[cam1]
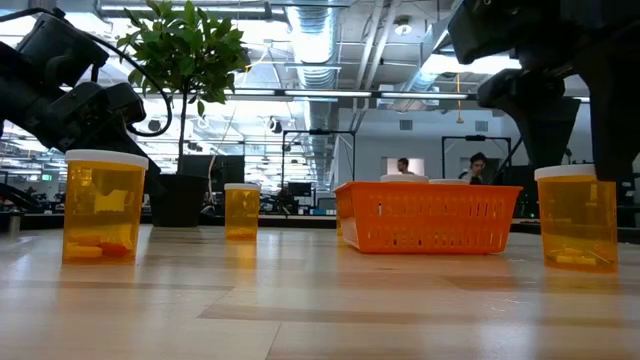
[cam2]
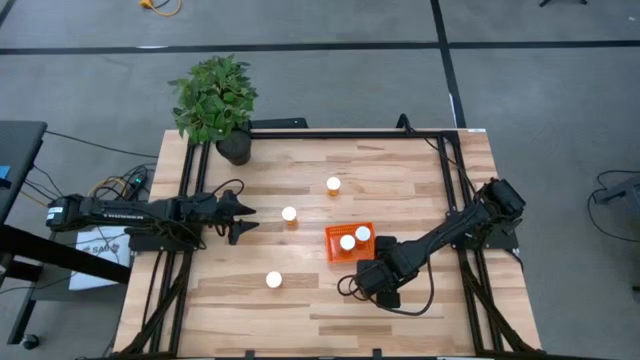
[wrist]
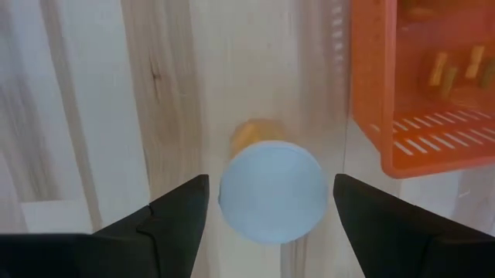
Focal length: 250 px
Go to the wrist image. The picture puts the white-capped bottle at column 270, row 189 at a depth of 4 inches.
